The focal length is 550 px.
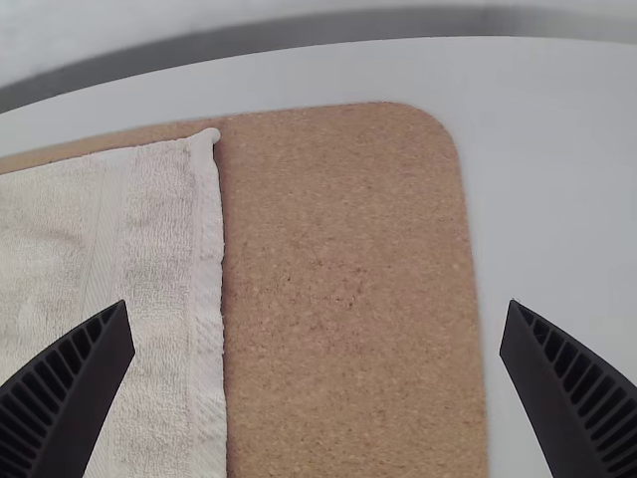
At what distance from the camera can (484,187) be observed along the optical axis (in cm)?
28.7

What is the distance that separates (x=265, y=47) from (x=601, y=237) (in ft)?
1.827

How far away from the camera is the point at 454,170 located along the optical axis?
0.290 meters

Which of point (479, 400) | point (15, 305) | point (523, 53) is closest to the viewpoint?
point (479, 400)

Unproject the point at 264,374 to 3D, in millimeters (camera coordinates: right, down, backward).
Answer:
(-30, 60, -261)

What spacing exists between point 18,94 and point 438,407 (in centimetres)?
82.2

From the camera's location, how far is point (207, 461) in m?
0.244

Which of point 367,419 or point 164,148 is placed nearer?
point 367,419

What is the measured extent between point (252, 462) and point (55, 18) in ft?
2.134

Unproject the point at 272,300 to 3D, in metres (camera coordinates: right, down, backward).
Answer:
(-0.027, 0.025, -0.275)

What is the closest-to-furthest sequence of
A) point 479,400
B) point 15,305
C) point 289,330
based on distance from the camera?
point 479,400
point 289,330
point 15,305

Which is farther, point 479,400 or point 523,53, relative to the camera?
point 523,53

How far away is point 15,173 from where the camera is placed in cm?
34.0

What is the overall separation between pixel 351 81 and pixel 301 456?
0.728ft

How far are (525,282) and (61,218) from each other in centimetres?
27.8

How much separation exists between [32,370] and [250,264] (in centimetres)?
19.6

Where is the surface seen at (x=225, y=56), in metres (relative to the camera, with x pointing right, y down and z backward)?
(-0.139, -0.271, -0.708)

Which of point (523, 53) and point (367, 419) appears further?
point (523, 53)

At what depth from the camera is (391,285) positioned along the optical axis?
27.0 cm

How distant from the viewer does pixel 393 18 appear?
2.117 ft

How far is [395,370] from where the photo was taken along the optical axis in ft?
0.831

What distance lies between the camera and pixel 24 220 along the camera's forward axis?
32.0cm

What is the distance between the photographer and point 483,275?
0.878ft
